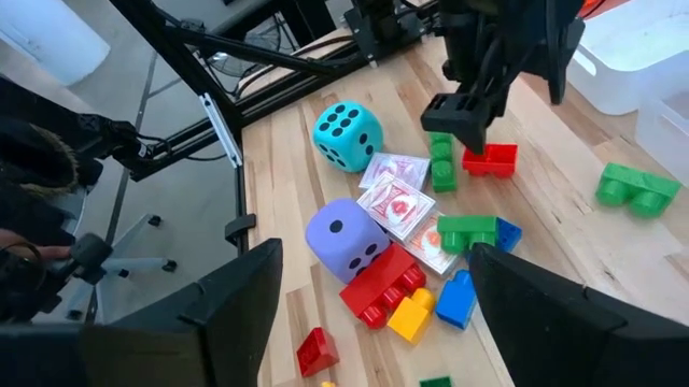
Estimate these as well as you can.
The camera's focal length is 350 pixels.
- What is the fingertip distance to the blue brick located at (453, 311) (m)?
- 0.296 m
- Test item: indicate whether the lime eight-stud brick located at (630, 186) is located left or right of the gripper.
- Right
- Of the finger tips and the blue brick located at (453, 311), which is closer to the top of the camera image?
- The finger tips
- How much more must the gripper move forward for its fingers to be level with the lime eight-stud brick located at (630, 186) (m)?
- 0.254 m
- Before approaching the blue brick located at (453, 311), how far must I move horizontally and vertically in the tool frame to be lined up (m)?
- Right by 0.103 m and down by 0.187 m
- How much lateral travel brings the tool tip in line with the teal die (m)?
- Left by 0.007 m
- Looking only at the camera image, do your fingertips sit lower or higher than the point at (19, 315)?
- Higher
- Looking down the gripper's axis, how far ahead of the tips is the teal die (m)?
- 0.407 m
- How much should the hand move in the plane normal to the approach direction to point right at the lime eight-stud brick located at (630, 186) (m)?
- Right by 0.292 m and down by 0.065 m
